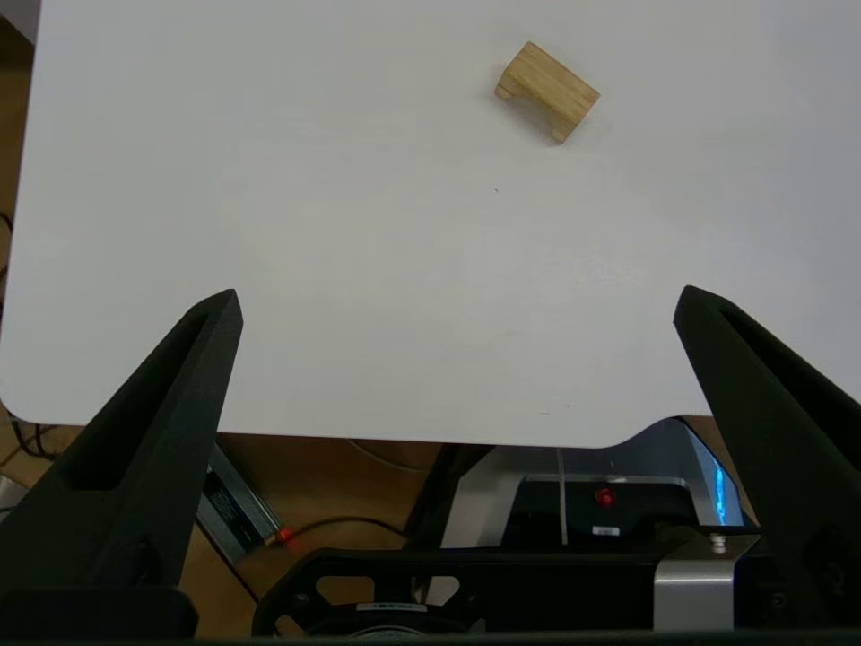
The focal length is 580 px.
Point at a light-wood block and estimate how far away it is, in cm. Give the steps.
Pixel: (537, 79)
Endpoints: (509, 64), (582, 119)
Apparent span = √((582 - 509)² + (119 - 64)²) = 91 px
Actual span ≈ 5.9 cm
Depth = focal length × actual span / apparent span = 580 × 5.9 / 91 = 37.6 cm
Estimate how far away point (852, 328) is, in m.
0.41
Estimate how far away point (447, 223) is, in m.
0.39
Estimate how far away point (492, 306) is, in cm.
38.9
